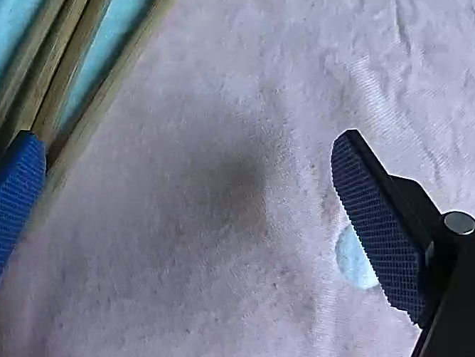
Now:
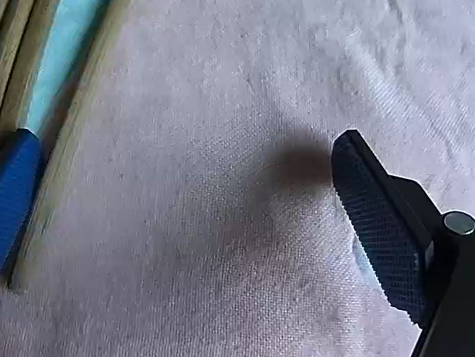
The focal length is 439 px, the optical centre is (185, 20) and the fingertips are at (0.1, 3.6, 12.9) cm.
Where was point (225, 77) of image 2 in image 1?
[242, 86]
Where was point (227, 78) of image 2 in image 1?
[243, 87]
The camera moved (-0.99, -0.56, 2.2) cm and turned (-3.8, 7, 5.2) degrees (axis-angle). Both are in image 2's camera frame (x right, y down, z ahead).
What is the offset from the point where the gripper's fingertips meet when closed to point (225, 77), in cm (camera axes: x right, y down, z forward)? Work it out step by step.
Same point in image 1: (242, 86)
Lens distortion: small
Without the rotation = (242, 86) rotated by (3.8, -7, -5.2) degrees = (192, 53)
Parallax in x = 192 - 225 = -33 px
Pixels from centre = 192 - 185 = 7 px
Depth = (focal length * move right - pixels from centre * move ahead) / parallax = (439 * (-0.99) - 7 * 2.2) / (-33) = (-434.61 - 15.4) / (-33) = -450.01 / (-33) = 13.6 cm
Right of the camera = (x - centre x) * depth / focal length = (225 - 185) * 13.6 / 439 = 1.2 cm
Down from the camera = (y - centre y) * depth / focal length = (77 - 20) * 13.6 / 439 = 1.8 cm
From the fingertips = (right, down, depth) - fingertips = (1.2, 1.8, 13.6) - (0.1, 3.6, 12.9) = (1.1, -1.8, 0.7) cm
Between the fingers? maybe
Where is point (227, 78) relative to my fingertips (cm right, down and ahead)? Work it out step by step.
Same point in image 1: (243, 87)
Lens distortion: small
Without the rotation = (243, 87) rotated by (3.8, -7, -5.2) degrees = (193, 54)
Parallax in x = 193 - 227 = -34 px
Pixels from centre = 193 - 185 = 8 px
Depth = (focal length * move right - pixels from centre * move ahead) / parallax = (439 * (-0.99) - 8 * 2.2) / (-34) = (-434.61 - 17.6) / (-34) = -452.21 / (-34) = 13.3 cm
Right of the camera = (x - centre x) * depth / focal length = (227 - 185) * 13.3 / 439 = 1.3 cm
Down from the camera = (y - centre y) * depth / focal length = (78 - 20) * 13.3 / 439 = 1.8 cm
From the fingertips = (right, down, depth) - fingertips = (1.3, 1.8, 13.3) - (0.1, 3.6, 12.9) = (1.2, -1.8, 0.4) cm
Between the fingers? maybe
